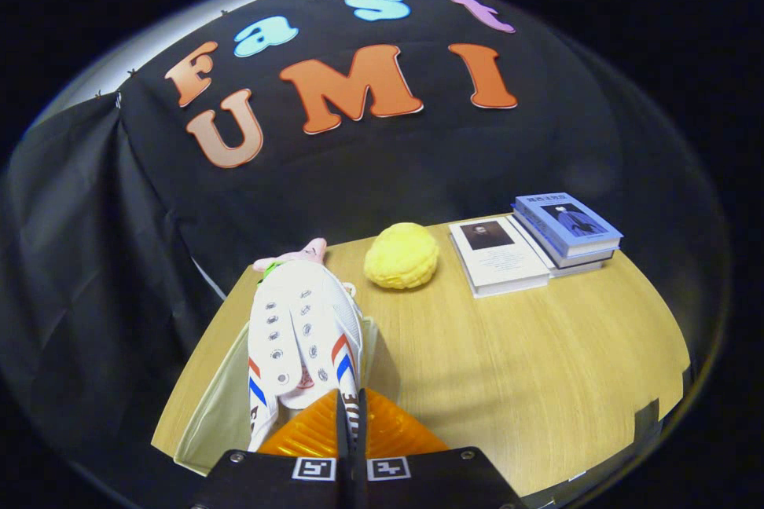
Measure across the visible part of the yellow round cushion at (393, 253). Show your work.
Real size ≈ 13.7 cm
Edge pixels: (369, 249), (436, 262)
Size in the image = √((436 − 369)² + (262 − 249)²) = 68 px
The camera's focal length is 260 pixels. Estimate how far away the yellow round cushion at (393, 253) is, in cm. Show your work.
Depth = focal length × real size / size in the image = 260 × 13.7 / 68 = 52.4 cm
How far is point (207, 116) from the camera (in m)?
0.590
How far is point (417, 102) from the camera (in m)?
0.532
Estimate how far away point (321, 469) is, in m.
0.061
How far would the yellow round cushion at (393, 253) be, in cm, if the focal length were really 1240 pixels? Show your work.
Depth = focal length × real size / size in the image = 1240 × 13.7 / 68 = 249.8 cm
